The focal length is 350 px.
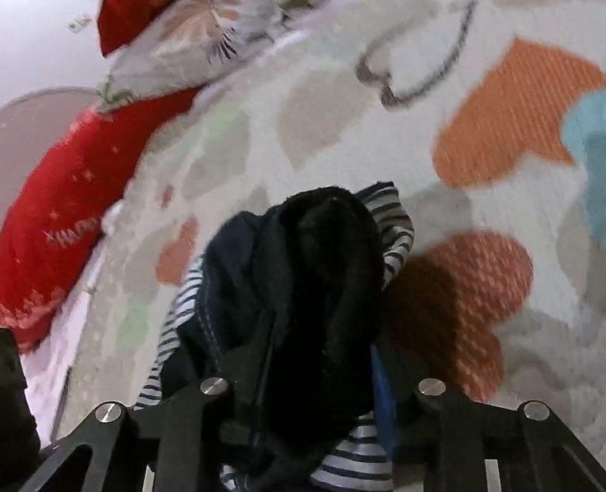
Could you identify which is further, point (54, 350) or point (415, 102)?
point (54, 350)

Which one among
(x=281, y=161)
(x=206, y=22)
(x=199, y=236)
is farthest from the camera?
(x=206, y=22)

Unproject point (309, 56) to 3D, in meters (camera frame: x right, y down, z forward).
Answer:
(0.007, -0.223, 0.372)

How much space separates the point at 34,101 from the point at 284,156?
182.9 centimetres

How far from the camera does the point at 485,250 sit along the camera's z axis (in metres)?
0.146

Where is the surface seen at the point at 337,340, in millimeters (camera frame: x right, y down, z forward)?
(10, 28, 100)

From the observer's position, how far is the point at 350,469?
0.307 ft

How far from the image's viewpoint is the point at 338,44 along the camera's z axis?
335 millimetres

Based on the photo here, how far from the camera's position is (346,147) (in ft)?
0.829

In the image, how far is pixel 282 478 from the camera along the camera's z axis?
96 millimetres

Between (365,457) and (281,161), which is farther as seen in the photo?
(281,161)

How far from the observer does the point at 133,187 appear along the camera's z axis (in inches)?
24.07

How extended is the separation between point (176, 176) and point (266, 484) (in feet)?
1.482

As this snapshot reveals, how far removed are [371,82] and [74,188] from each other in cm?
68.0

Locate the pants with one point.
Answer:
[311,290]

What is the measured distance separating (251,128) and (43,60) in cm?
192.0

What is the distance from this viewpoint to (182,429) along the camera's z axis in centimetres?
6.3

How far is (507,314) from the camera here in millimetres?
127
